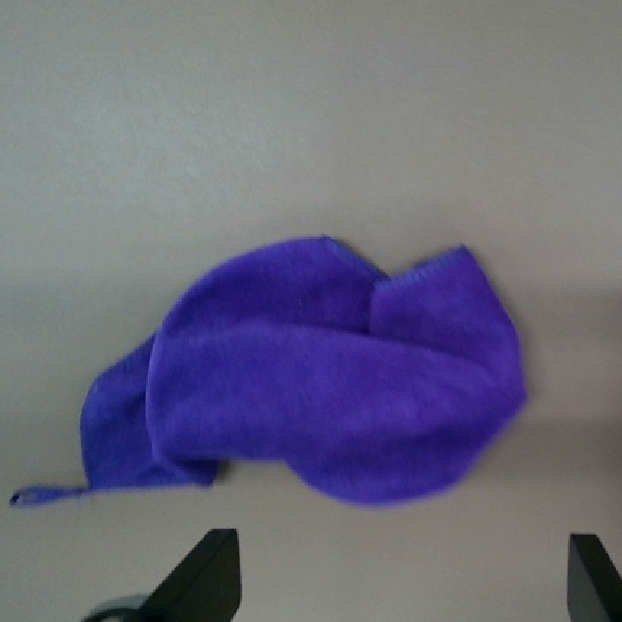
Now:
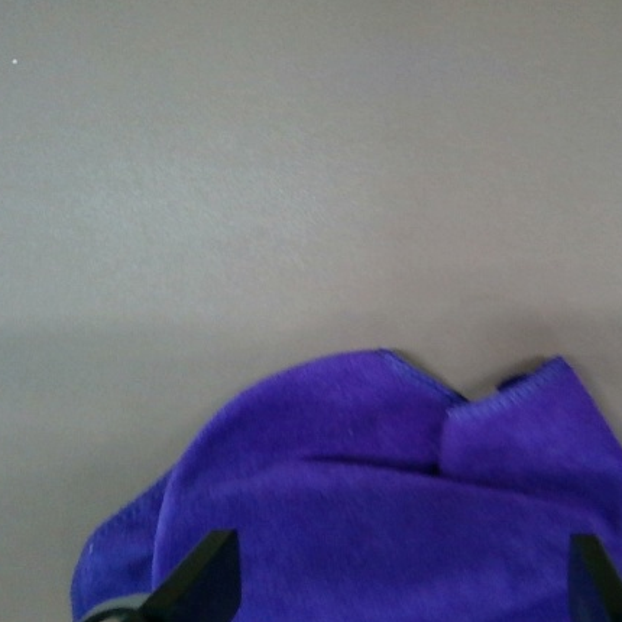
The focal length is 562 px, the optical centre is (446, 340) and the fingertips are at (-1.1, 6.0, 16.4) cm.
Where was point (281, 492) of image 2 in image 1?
[245, 343]
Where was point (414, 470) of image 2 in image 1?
[348, 329]
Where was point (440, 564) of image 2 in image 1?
[366, 399]
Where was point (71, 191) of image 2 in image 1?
[70, 99]
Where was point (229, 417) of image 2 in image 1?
[204, 287]
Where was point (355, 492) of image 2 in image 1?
[302, 344]
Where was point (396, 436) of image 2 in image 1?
[335, 305]
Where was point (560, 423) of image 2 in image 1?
[461, 296]
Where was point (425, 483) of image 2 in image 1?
[356, 339]
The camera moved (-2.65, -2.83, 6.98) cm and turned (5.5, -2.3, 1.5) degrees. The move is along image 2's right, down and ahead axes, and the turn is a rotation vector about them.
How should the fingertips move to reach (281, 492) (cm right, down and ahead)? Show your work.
Match in image 1: (245, 343)
Lens distortion: small
Without the rotation = (245, 343) rotated by (-5.5, 2.3, -1.5) degrees = (270, 402)
Shift in y = 402 - 492 = -90 px
Pixels from centre = 402 - 340 = 62 px
Depth = (focal length · move down - pixels from centre · move ahead) / shift = (562 · (-2.83) - 62 · 6.98) / (-90) = (-1590.46 - 432.76) / (-90) = -2023.22 / (-90) = 22.5 cm
Right of the camera = (x - centre x) · depth / focal length = (281 - 446) · 22.5 / 562 = -6.6 cm
Down from the camera = (y - centre y) · depth / focal length = (492 - 340) · 22.5 / 562 = 6.1 cm
Offset = (right, down, depth) - fingertips = (-6.6, 6.1, 22.5) - (-1.1, 6.0, 16.4) = (-5.5, 0.1, 6.1) cm
Between the fingers? no
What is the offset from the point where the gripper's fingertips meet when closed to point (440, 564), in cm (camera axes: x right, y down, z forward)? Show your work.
Match in image 1: (366, 399)
Lens distortion: small
Without the rotation = (366, 399) rotated by (-5.5, 2.3, -1.5) degrees = (390, 456)
Shift in y = 456 - 564 = -108 px
Pixels from centre = 456 - 340 = 116 px
Depth = (focal length · move down - pixels from centre · move ahead) / shift = (562 · (-2.83) - 116 · 6.98) / (-108) = (-1590.46 - 809.68) / (-108) = -2400.14 / (-108) = 22.2 cm
Right of the camera = (x - centre x) · depth / focal length = (440 - 446) · 22.2 / 562 = -0.2 cm
Down from the camera = (y - centre y) · depth / focal length = (564 - 340) · 22.2 / 562 = 8.8 cm
Offset = (right, down, depth) - fingertips = (-0.2, 8.8, 22.2) - (-1.1, 6.0, 16.4) = (0.9, 2.8, 5.8) cm
Between the fingers? no
